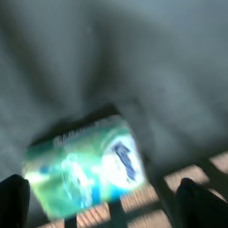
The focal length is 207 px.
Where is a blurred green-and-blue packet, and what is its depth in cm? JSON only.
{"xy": [85, 165], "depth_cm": 12.3}
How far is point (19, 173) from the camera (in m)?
0.16
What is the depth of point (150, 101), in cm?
14.5
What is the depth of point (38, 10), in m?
0.12
